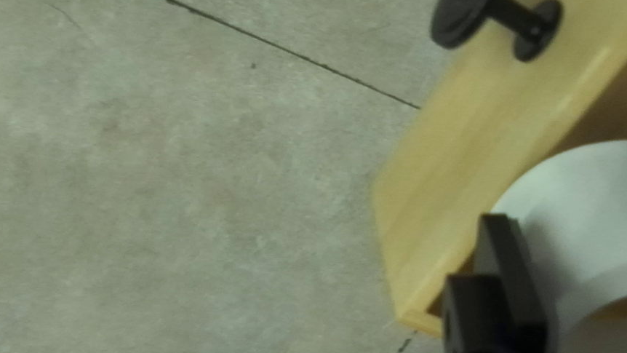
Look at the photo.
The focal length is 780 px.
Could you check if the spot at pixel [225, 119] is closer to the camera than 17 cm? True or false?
false
